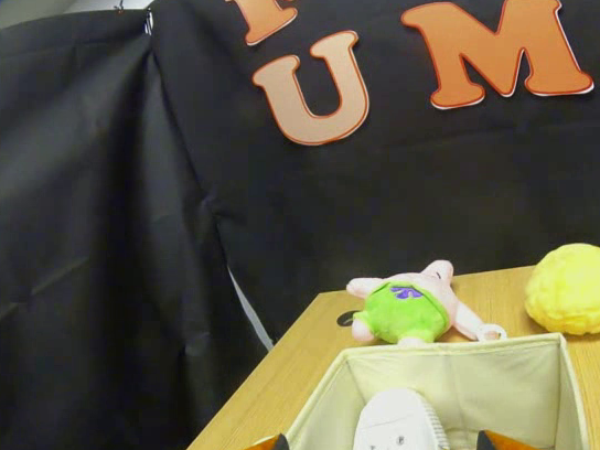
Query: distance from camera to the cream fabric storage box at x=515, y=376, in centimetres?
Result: 20.8
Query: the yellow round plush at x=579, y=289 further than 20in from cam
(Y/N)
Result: N
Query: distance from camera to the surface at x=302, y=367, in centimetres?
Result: 58.2
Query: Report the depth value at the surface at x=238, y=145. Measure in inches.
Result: 37.5
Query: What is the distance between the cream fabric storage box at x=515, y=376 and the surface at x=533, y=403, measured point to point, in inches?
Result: 1.4
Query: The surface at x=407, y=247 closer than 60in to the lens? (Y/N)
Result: Y
